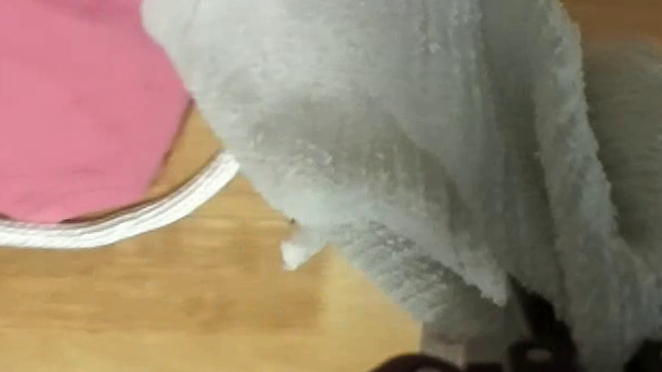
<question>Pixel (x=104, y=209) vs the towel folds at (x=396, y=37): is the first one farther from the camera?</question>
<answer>Yes</answer>
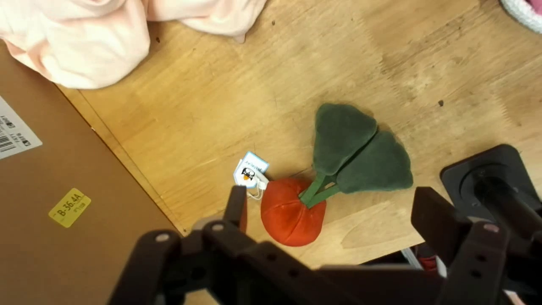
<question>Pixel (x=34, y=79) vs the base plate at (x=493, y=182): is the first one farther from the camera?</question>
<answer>Yes</answer>
